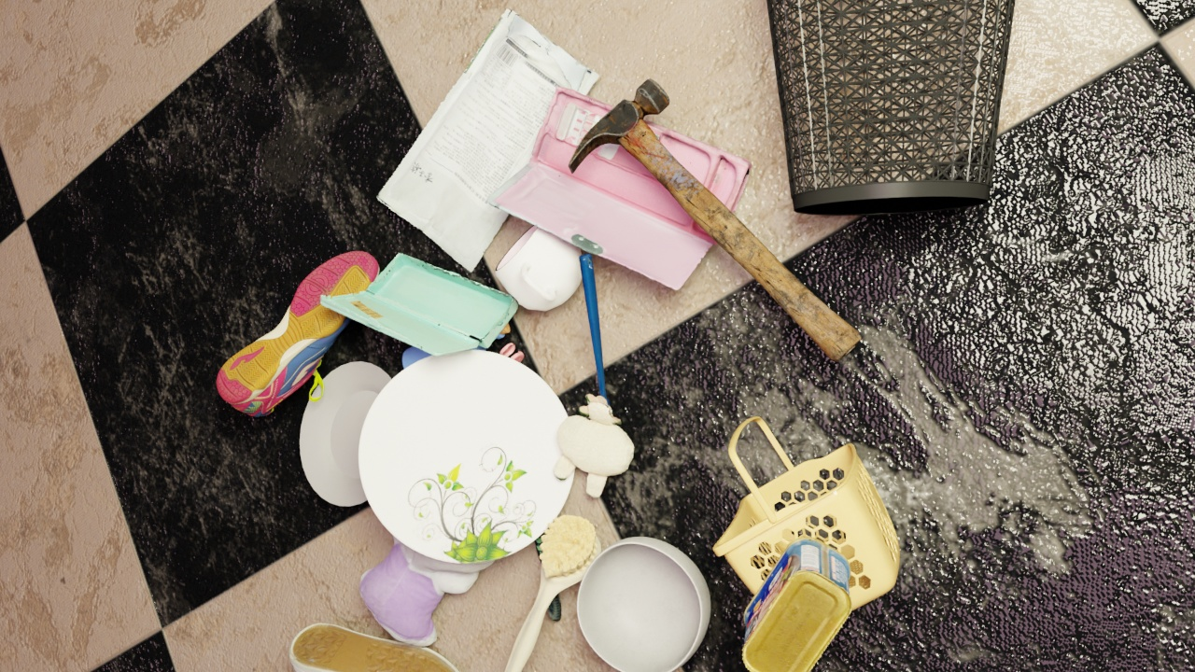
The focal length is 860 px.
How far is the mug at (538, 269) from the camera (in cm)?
90.7
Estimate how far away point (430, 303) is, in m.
0.929
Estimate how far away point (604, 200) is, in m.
0.859
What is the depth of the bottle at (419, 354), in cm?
98.1
